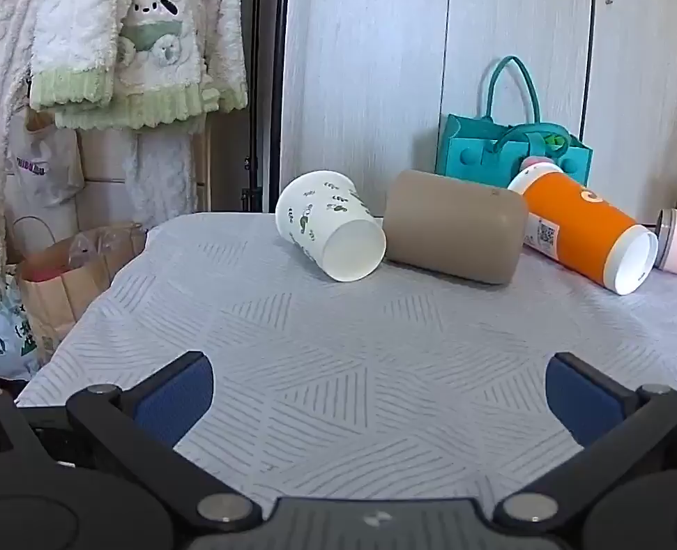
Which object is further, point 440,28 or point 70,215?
point 70,215

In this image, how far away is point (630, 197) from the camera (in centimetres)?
118.3

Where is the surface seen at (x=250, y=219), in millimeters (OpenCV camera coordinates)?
(-87, -53, 505)

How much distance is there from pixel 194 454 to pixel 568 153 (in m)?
0.92

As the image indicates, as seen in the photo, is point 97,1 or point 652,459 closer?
point 652,459

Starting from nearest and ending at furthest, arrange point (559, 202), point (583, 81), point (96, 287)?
point (559, 202), point (96, 287), point (583, 81)

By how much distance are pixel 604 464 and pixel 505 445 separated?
178 mm

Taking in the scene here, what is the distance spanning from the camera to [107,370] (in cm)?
26.3

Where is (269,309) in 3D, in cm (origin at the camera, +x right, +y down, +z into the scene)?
(-4.6, 2.3, 34.6)

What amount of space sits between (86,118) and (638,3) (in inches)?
47.79

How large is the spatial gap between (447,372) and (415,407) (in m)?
0.04

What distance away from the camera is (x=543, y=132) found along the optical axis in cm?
93.9

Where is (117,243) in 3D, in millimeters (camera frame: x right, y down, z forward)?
(-475, -61, 1045)

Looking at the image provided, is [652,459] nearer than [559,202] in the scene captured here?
Yes

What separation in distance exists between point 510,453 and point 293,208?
26.2cm

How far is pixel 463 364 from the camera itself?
295mm

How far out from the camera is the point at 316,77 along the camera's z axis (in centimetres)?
103.7

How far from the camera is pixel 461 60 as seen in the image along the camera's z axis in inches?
40.66

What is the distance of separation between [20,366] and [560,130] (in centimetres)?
129.9

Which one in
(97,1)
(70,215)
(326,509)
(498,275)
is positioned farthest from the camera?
(70,215)

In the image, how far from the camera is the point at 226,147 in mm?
1310

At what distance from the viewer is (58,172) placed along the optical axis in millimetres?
1156

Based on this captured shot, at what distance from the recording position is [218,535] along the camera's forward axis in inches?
2.22
